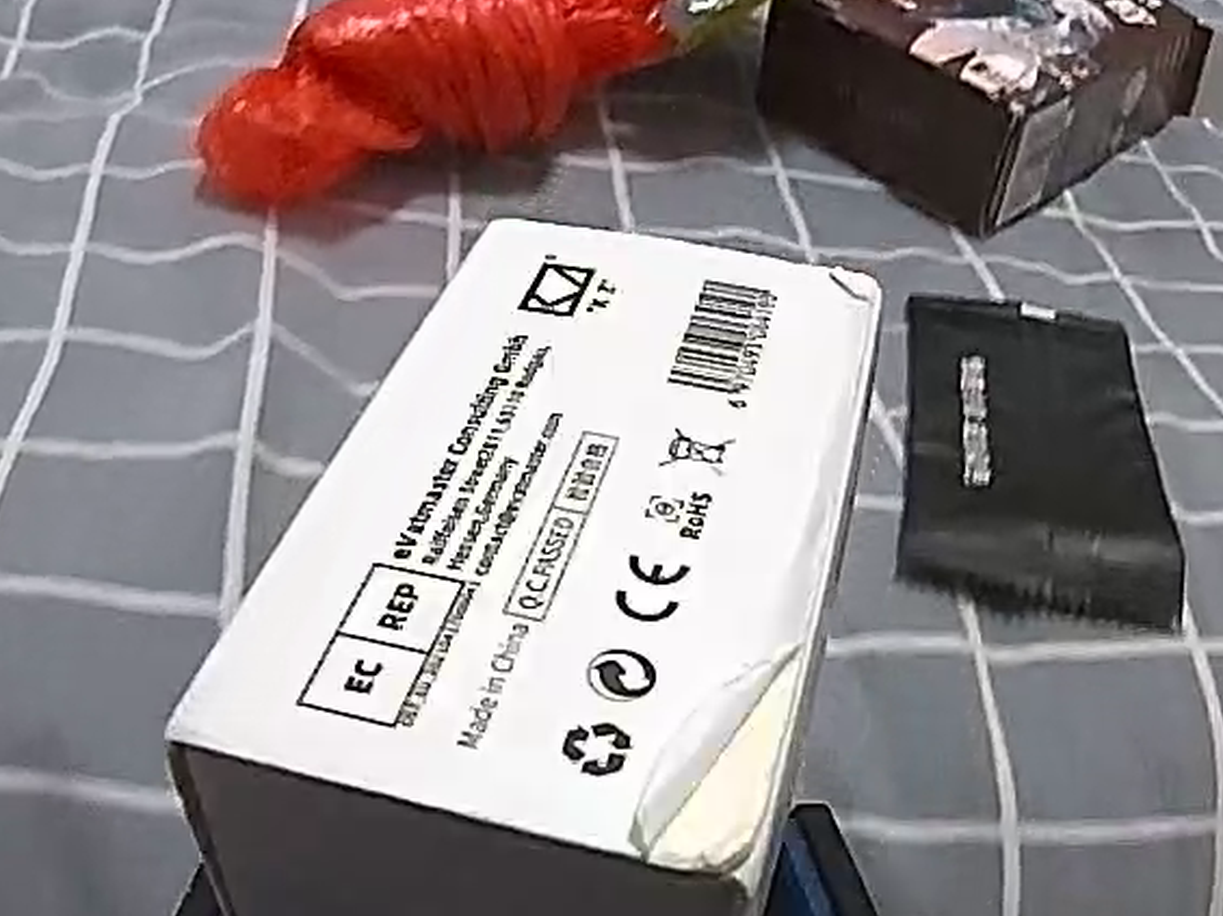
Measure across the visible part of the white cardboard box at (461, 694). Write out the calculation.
Physical size ≈ 3.9 cm
Edge pixels: (213, 645), (796, 761)
Size in pixels = √((796 − 213)² + (761 − 645)²) = 594 px
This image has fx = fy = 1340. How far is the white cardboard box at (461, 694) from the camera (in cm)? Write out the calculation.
Depth = focal length × physical size ÷ size in pixels = 1340 × 3.9 ÷ 594 = 8.8 cm
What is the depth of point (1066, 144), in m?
0.371
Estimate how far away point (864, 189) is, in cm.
37.6
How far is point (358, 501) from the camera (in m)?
0.099
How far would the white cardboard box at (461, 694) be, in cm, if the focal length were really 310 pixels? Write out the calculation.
Depth = focal length × physical size ÷ size in pixels = 310 × 3.9 ÷ 594 = 2.0 cm
